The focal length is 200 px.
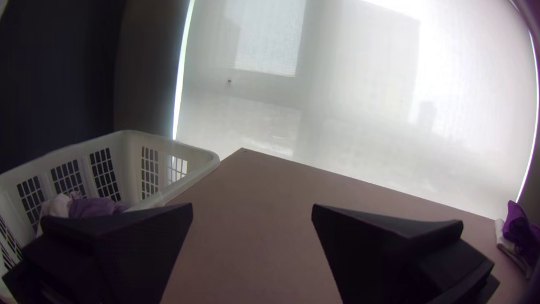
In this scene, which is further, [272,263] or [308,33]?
[308,33]

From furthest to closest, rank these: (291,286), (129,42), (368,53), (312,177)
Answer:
(129,42), (368,53), (312,177), (291,286)

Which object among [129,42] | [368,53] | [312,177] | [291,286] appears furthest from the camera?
[129,42]

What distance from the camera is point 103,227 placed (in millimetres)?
43

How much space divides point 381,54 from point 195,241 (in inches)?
28.21

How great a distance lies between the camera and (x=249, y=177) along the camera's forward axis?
39.5cm

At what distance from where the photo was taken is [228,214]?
278mm

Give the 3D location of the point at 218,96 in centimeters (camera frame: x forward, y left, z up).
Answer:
(71.0, 18.7, 20.3)

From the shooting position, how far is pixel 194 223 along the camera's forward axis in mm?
243

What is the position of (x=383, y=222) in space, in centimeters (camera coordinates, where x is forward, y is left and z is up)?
(6.2, -4.2, -2.5)

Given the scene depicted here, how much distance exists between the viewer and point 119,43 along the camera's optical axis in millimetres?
762

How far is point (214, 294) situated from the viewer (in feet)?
0.506

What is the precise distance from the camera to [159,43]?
2.300 ft

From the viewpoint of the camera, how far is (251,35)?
0.627 meters

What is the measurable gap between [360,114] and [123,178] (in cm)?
81.6

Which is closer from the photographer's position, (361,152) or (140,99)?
(361,152)

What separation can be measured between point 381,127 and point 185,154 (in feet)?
2.002

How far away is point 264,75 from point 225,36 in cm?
21.8

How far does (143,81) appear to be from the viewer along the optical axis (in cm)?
77.3

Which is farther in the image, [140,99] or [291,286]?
[140,99]

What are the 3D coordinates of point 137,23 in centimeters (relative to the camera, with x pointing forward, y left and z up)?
(70.4, 64.3, 66.0)

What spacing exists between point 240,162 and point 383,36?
623 mm

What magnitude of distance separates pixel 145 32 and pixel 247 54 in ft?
1.840
